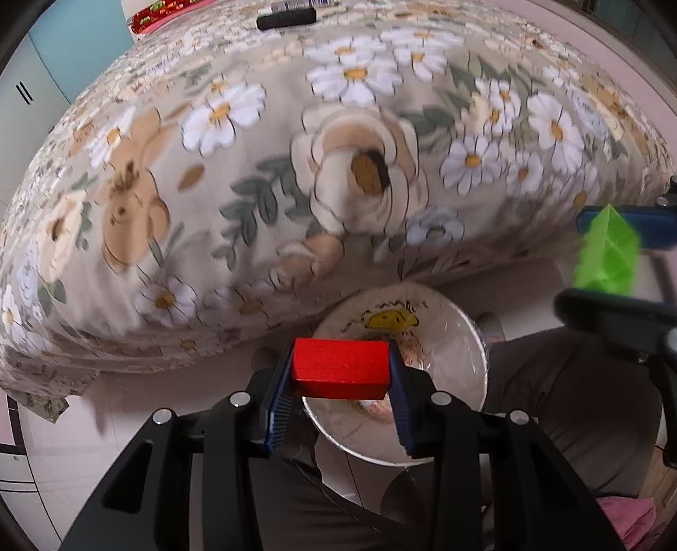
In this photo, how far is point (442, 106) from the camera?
14.5 cm

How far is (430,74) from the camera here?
14.4cm

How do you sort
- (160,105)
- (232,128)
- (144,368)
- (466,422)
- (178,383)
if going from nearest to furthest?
1. (466,422)
2. (232,128)
3. (160,105)
4. (144,368)
5. (178,383)

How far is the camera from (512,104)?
0.144 m

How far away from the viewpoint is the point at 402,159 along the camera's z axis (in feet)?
0.500

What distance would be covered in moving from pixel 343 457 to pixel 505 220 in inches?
23.19

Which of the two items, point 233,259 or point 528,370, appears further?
point 528,370

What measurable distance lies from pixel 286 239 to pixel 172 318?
0.110 metres

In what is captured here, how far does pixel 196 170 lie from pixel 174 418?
140 mm

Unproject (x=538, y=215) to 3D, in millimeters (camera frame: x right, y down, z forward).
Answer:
(176, -54, 183)

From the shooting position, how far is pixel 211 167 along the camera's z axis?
142 mm

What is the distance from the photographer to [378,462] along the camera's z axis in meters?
0.271

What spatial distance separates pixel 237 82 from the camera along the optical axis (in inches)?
6.23

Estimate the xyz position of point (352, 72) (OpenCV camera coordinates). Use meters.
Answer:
(0.009, -0.140, 0.146)

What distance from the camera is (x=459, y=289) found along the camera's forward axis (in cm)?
62.0

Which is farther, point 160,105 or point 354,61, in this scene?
point 160,105

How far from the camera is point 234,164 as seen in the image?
14.2 cm

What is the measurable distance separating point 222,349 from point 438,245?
30.1 centimetres

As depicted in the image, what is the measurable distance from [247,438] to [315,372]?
0.133 feet

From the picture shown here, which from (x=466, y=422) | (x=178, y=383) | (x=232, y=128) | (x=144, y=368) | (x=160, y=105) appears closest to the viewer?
(x=466, y=422)

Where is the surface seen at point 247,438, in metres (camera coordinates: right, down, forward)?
(-0.026, 0.046, 0.063)

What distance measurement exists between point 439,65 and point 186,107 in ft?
0.664
